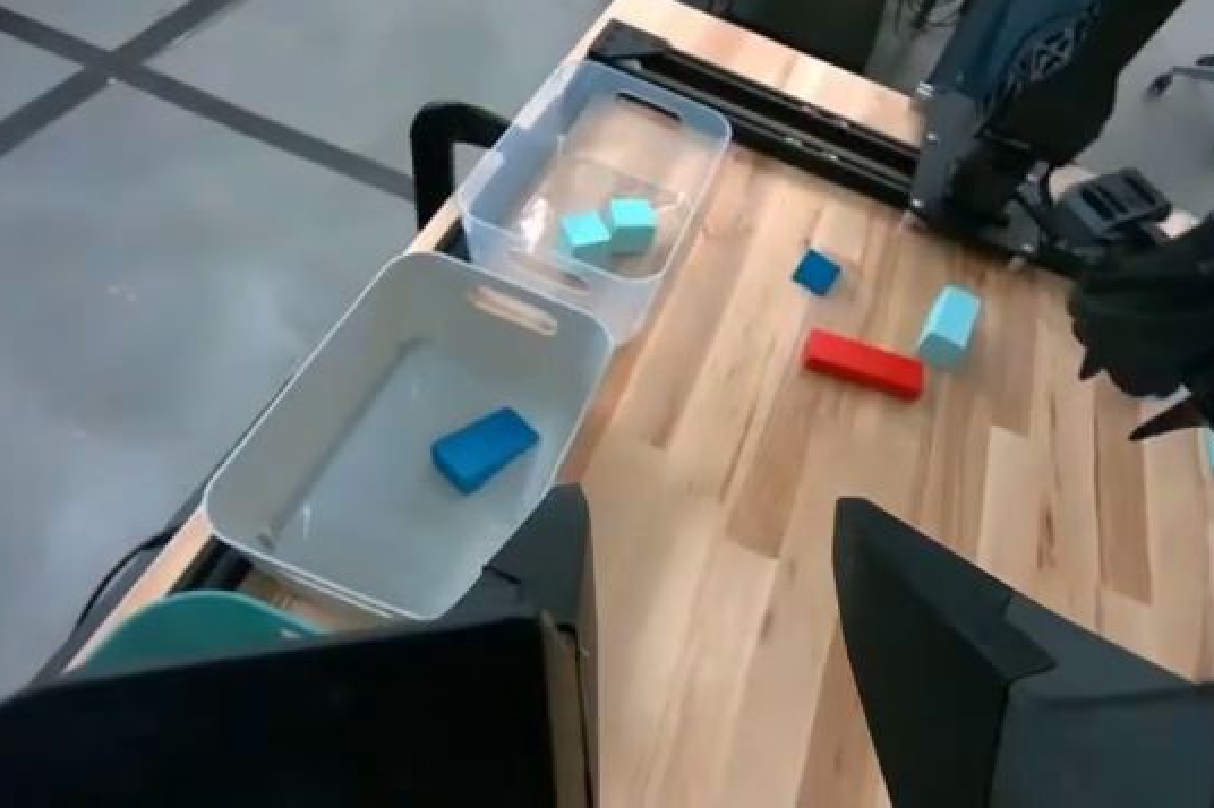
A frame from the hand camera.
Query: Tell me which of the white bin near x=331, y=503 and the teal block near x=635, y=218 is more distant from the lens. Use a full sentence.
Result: In this photo, of the white bin near x=331, y=503 and the teal block near x=635, y=218, the more distant one is the teal block.
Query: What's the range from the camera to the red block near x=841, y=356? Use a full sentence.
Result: The distance between the lens and the red block near x=841, y=356 is 21.5 inches.
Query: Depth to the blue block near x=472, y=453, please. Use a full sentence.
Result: The blue block near x=472, y=453 has a depth from the camera of 16.9 inches.
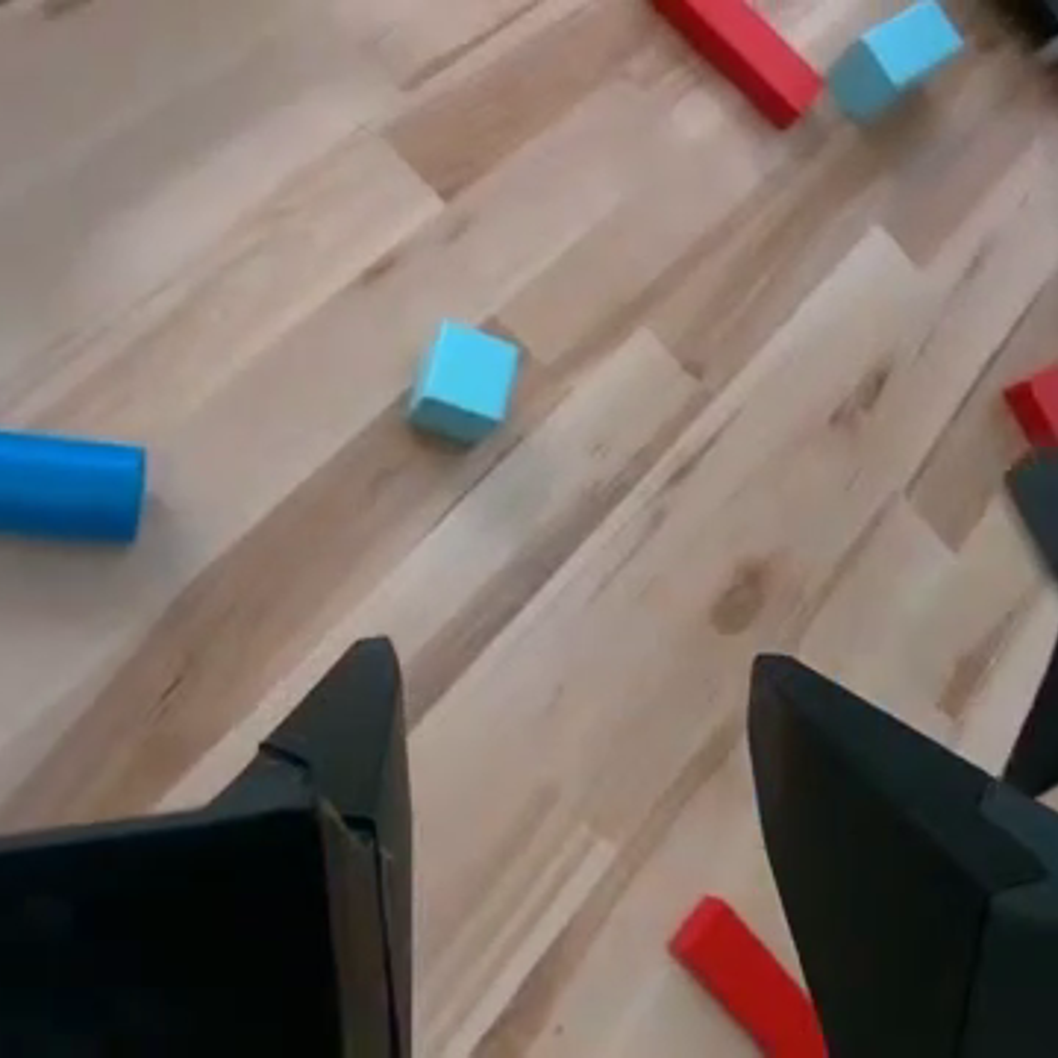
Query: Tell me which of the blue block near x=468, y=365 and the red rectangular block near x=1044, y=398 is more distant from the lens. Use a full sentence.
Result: In this photo, of the blue block near x=468, y=365 and the red rectangular block near x=1044, y=398, the more distant one is the red rectangular block.
